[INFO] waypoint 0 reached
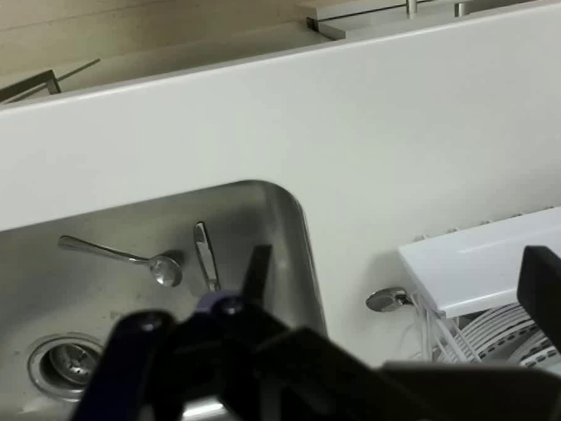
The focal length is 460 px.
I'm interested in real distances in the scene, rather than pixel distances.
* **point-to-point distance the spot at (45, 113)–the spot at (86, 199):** 88 millimetres
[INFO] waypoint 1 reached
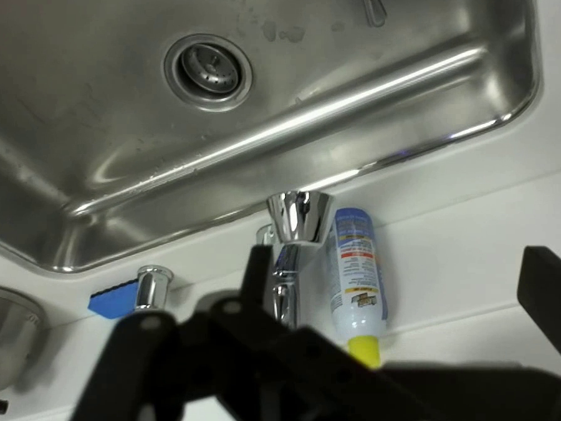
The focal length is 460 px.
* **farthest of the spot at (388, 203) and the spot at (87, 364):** the spot at (87, 364)
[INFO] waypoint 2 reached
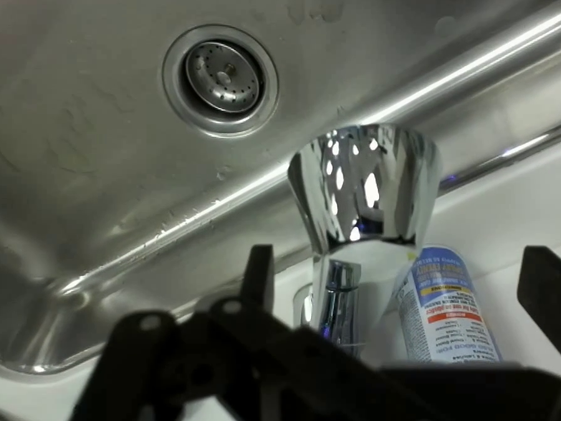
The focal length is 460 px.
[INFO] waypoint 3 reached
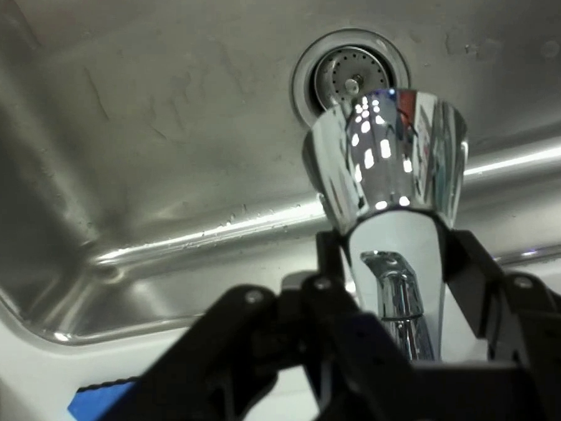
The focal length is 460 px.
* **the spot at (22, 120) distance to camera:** 497 millimetres
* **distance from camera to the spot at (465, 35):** 402 millimetres
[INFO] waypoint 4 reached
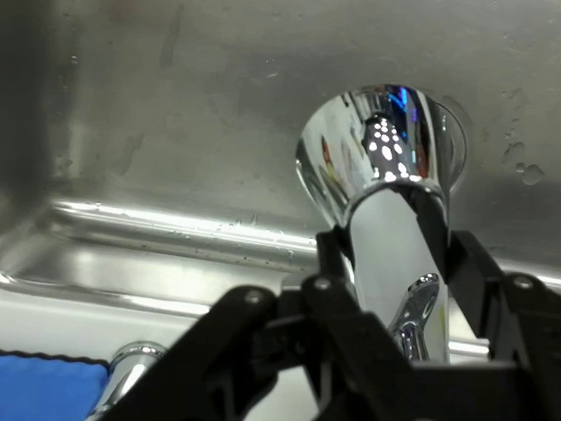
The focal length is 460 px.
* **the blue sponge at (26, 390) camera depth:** 351 millimetres
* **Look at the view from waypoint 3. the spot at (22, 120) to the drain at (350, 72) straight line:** 344 millimetres
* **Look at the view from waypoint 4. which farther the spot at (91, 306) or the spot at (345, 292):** the spot at (91, 306)
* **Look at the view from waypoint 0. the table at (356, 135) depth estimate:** 462 millimetres
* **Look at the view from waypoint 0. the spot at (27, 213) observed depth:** 465 millimetres
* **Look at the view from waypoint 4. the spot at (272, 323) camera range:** 115 millimetres
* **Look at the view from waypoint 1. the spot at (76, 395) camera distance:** 737 millimetres
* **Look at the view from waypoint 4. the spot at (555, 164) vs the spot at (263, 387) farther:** the spot at (555, 164)
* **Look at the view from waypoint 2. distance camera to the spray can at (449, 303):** 355 millimetres
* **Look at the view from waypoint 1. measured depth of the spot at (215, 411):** 607 millimetres
